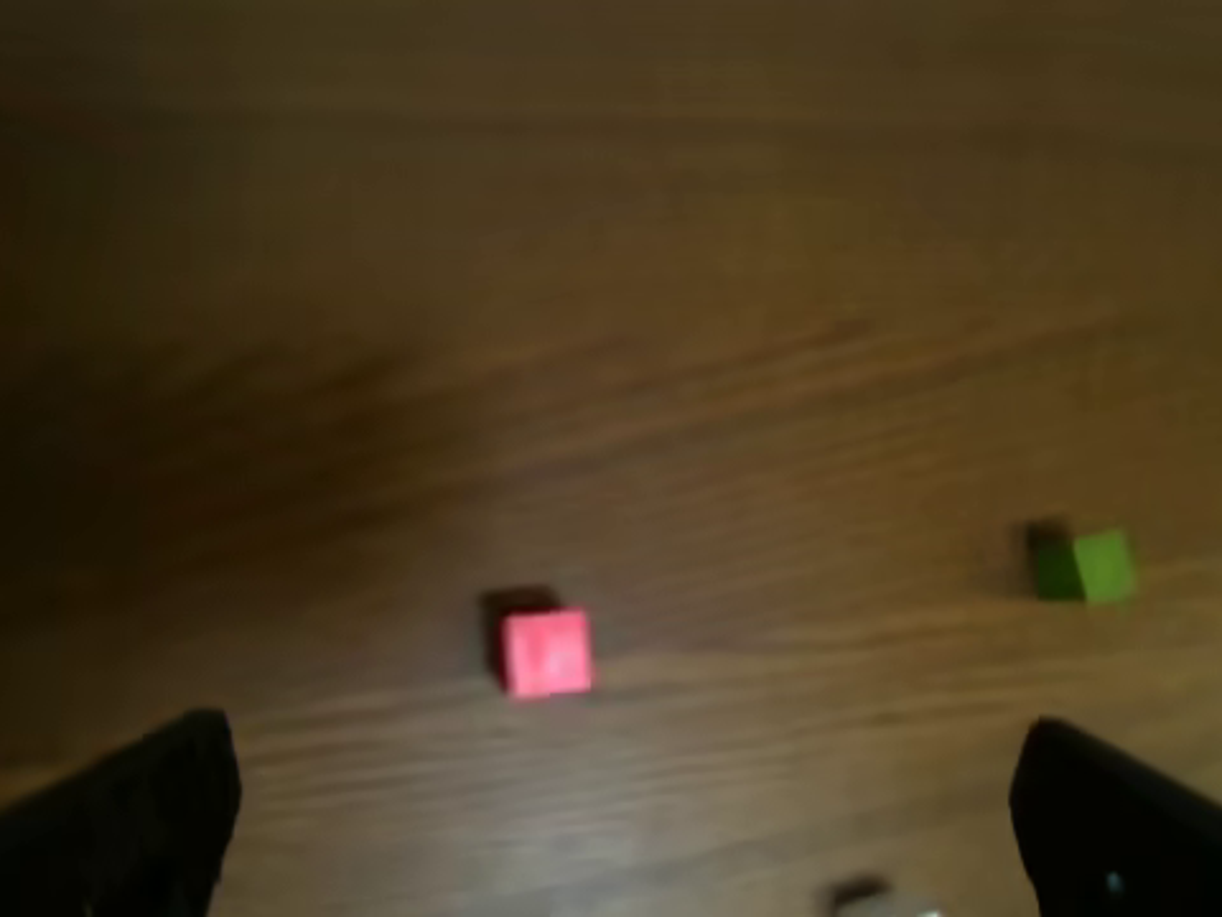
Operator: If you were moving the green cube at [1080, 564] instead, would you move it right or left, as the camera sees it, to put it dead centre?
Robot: Left.
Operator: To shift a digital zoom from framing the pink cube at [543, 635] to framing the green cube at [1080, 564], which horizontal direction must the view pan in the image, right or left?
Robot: Right.
